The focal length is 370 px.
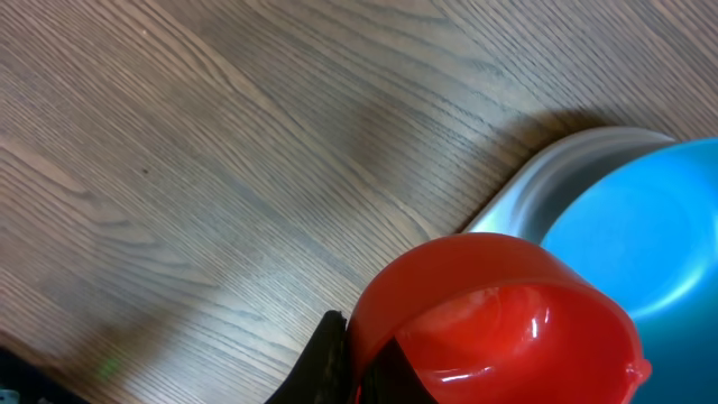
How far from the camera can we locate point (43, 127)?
29.1cm

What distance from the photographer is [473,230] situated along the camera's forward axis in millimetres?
269

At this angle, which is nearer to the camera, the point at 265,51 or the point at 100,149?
the point at 265,51

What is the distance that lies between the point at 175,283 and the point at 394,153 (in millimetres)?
225

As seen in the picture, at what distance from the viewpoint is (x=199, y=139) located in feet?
0.936

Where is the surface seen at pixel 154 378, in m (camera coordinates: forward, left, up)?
(0.357, 0.204, -0.174)

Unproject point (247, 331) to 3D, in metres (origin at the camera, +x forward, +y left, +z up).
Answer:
(0.334, 0.104, -0.118)

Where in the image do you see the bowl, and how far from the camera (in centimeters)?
(662,213), 23.3 centimeters

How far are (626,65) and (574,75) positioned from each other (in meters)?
0.035

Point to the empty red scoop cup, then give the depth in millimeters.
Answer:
(493, 326), 105 millimeters

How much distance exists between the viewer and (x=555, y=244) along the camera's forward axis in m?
0.250

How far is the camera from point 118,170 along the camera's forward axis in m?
0.297

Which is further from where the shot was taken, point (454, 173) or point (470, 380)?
point (454, 173)

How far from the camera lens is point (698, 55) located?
24.6cm

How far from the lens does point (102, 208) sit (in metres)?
0.308

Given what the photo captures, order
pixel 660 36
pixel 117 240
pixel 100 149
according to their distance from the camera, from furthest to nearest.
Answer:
1. pixel 117 240
2. pixel 100 149
3. pixel 660 36

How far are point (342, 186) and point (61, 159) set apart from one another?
23.4cm

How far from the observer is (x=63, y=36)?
0.269m

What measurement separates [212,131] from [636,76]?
31.1cm
